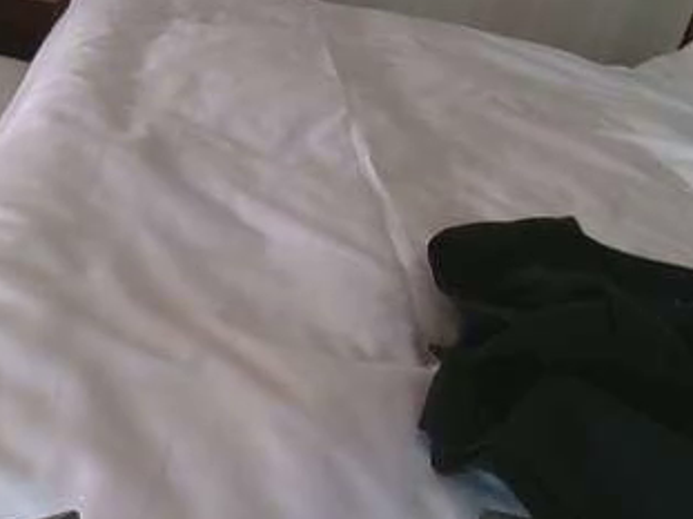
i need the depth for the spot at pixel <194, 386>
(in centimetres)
39.4
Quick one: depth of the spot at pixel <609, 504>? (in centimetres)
35.0
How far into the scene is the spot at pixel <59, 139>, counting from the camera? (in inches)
26.1
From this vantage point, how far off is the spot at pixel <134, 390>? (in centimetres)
38.0
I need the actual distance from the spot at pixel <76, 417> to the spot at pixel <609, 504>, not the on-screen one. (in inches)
8.5
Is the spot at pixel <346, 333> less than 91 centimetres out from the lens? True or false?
True.
